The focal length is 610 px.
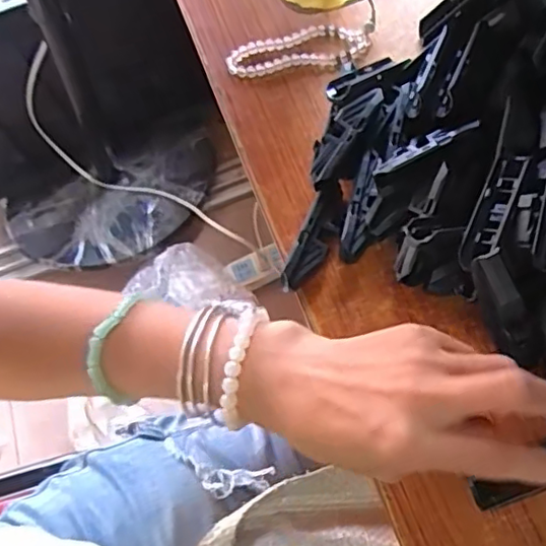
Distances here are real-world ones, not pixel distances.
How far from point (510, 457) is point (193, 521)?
0.894 feet

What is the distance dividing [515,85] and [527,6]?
6.2 centimetres

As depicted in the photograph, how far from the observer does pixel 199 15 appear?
1.590 ft

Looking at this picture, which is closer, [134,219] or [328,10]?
[328,10]

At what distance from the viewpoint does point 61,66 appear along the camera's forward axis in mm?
939

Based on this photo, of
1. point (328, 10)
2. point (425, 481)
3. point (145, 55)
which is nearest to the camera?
point (425, 481)

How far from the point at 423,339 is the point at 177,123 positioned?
1.00 metres

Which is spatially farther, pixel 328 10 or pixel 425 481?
pixel 328 10

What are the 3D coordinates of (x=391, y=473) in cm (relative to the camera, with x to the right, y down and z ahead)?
(5.6, 9.1, 28.0)

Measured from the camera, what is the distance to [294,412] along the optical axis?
0.29 m

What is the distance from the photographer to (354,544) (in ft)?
1.26

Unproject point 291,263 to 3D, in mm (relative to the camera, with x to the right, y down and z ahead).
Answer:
(14, -7, 358)

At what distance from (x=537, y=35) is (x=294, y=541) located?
34.7 centimetres

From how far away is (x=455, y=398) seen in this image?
0.825 feet

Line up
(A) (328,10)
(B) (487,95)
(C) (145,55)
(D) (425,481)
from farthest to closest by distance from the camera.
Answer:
(C) (145,55), (A) (328,10), (B) (487,95), (D) (425,481)

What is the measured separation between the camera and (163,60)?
1.07 m

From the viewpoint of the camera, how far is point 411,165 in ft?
1.14

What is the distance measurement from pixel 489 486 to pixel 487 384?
7.3 cm

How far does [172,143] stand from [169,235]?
0.22m

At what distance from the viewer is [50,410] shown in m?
0.94

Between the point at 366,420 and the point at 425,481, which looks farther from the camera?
the point at 425,481

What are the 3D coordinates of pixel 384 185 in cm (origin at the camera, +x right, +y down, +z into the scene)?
(6.8, -5.3, 35.8)

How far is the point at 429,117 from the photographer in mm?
363
